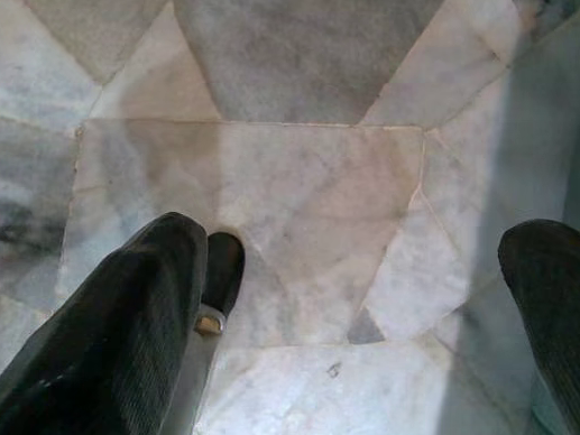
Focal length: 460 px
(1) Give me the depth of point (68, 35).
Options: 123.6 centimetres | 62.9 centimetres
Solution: 62.9 centimetres
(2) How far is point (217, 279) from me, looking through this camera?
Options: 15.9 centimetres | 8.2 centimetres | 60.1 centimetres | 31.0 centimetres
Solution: 60.1 centimetres
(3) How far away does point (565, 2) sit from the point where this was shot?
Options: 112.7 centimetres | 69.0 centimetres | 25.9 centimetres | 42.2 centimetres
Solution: 69.0 centimetres
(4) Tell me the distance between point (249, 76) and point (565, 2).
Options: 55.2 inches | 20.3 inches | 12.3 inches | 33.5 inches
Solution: 20.3 inches
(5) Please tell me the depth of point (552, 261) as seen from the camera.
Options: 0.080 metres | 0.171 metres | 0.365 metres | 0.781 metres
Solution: 0.080 metres
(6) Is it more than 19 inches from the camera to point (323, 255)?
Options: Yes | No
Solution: Yes
